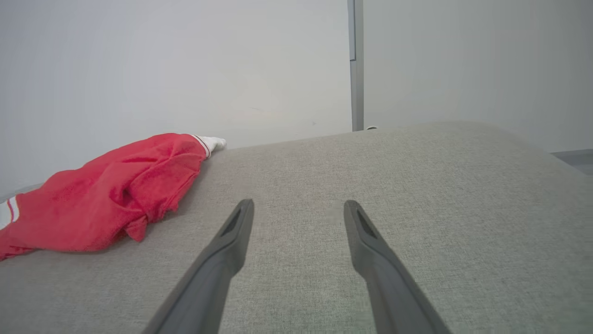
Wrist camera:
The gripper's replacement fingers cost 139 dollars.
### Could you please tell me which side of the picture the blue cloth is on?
The cloth is on the left side, but it is red rather than blue.

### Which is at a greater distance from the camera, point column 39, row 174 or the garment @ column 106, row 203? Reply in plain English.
My answer is point column 39, row 174.

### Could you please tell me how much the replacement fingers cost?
The replacement fingers cost 139 dollars.

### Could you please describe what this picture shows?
A crumpled red cloth with white trim lies on the left of a grey textured surface, with two gripper fingers in the foreground and a pale wall or panels behind.

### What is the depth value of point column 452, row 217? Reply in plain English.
It's roughly 21.0 cm from the lens.

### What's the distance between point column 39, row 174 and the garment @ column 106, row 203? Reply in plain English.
Looks like 77.8 cm.

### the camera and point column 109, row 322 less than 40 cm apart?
yes

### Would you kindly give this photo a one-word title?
Laundry

